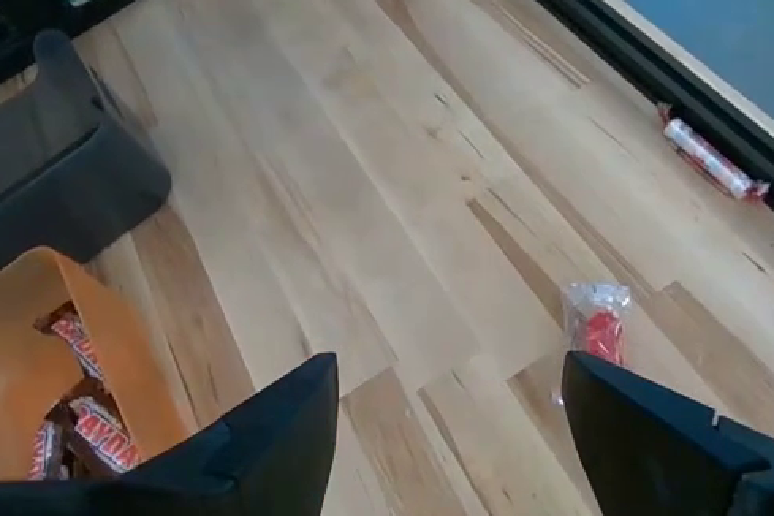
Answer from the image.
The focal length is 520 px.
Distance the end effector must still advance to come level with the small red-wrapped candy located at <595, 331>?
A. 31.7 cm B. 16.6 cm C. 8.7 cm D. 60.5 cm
B
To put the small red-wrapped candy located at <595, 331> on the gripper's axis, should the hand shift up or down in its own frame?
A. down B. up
A
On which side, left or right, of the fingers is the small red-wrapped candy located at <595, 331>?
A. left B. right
B
